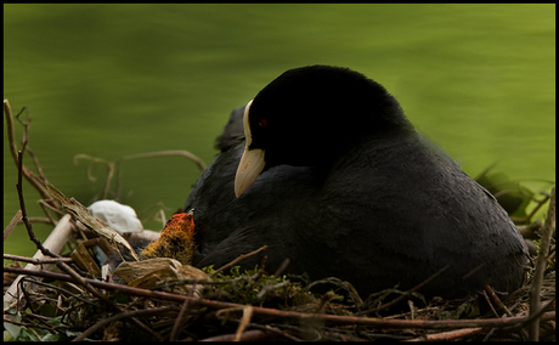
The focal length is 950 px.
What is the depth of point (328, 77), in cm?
67.4
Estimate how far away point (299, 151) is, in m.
0.70
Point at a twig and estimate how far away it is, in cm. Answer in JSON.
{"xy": [541, 269], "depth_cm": 54.4}
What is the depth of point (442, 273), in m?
0.60
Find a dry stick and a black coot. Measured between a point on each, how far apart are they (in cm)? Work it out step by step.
Dry stick: at (295, 315), depth ≈ 54.5 cm
Black coot: at (348, 192), depth ≈ 63.1 cm
Gap in the image plane ≈ 7.8 cm
Depth gap = 63.1 − 54.5 = 8.6 cm
Straight-line distance = √(gap in the image plane² + depth gap²) = √(7.8² + 8.6²) = 11.6 cm
